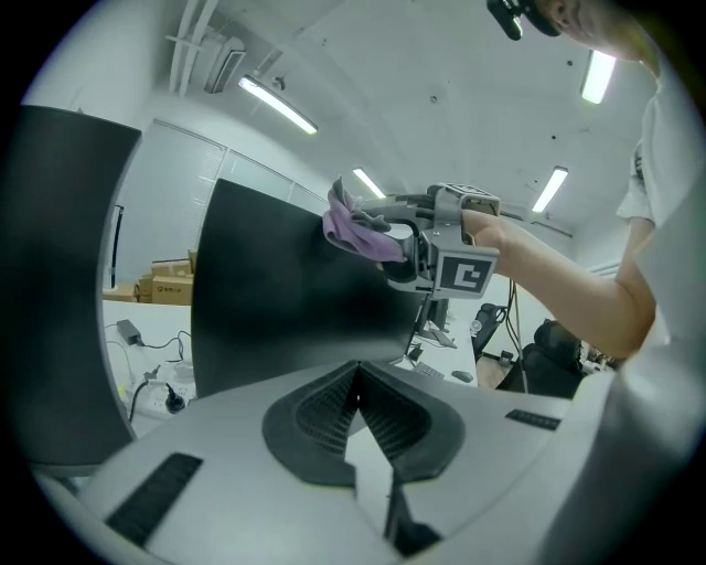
State how much farther from the camera the point at column 391, row 150 is than the broad dark panel at column 288, row 299. Answer in mm. Format: JSON

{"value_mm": 2604}

Find the depth of the point at column 314, row 230. Answer in mm. Format: JSON

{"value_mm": 233}

What's the additional depth of the point at column 321, row 179 compared with the point at column 383, row 315 (mm)? Format: JSON

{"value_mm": 2638}

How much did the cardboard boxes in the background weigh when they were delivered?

I can't tell their weight at delivery from the photo.

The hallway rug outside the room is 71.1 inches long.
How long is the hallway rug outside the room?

71.1 inches

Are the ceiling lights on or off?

They are on.

Compare the point at column 289, row 131 with the point at column 250, row 300: which one is closer to the camera? Format: JSON

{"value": "point at column 250, row 300"}

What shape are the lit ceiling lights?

They are long, narrow strips.

